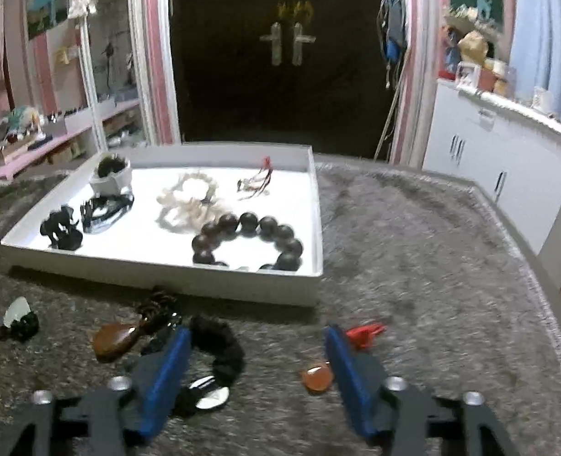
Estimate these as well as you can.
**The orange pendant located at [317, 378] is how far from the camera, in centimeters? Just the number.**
15.0

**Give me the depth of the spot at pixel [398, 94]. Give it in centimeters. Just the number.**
152.3

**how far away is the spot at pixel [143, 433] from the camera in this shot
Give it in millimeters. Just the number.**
52

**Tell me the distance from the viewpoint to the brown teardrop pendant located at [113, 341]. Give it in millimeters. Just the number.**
153

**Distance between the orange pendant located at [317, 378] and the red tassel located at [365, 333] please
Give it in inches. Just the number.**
1.6

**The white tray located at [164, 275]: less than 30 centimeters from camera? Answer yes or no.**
yes

